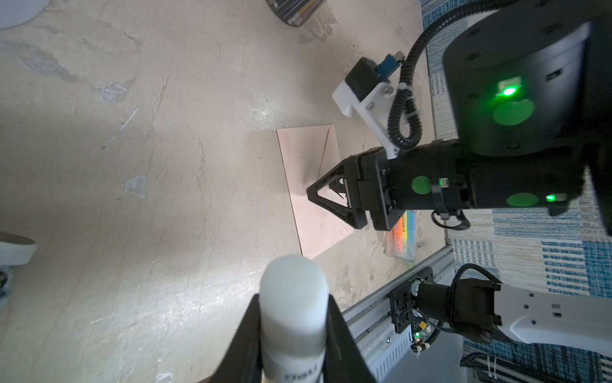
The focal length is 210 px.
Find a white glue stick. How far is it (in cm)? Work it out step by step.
Pixel: (294, 290)
Endpoints: (261, 319), (325, 319)
Size in pixels = 325 - 261 = 64 px
True size ≈ 2.1 cm
Depth = focal length · true size / size in pixels = 210 · 2.1 / 64 = 6.9 cm
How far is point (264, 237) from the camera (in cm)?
23.8
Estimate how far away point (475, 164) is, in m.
0.16
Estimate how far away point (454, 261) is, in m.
0.66
